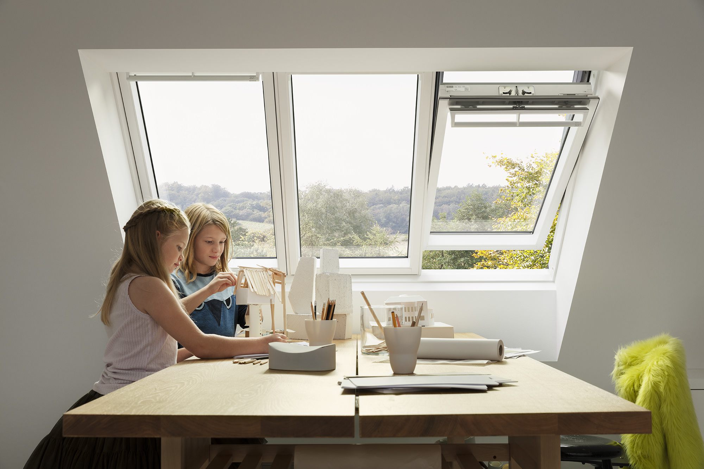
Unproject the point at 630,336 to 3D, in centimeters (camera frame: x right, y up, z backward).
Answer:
(157, -57, -273)

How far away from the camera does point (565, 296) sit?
279 cm

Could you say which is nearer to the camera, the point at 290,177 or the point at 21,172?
the point at 21,172

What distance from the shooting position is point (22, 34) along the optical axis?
213cm

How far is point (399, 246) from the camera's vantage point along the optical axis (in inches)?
122

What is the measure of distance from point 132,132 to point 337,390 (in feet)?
7.20

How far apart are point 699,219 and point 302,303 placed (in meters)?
2.04

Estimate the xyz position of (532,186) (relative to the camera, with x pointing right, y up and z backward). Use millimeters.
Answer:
(1088, 291, -2924)

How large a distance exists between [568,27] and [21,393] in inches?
130

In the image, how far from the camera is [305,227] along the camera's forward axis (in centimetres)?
302

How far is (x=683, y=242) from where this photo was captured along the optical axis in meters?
2.51

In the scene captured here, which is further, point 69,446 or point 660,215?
point 660,215

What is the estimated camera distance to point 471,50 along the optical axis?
7.14 feet

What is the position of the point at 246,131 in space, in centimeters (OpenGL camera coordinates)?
(-60, 59, -277)

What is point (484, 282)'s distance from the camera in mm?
3033

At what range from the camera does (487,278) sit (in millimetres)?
3035

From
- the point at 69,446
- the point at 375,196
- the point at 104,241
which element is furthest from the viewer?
the point at 375,196

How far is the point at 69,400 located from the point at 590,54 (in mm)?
3205

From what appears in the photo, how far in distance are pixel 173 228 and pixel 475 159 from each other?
6.05 ft

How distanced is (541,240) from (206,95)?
7.22 feet

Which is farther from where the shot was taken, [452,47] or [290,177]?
[290,177]

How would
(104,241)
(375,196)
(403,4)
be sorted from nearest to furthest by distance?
(403,4) < (104,241) < (375,196)

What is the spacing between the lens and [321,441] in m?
2.53
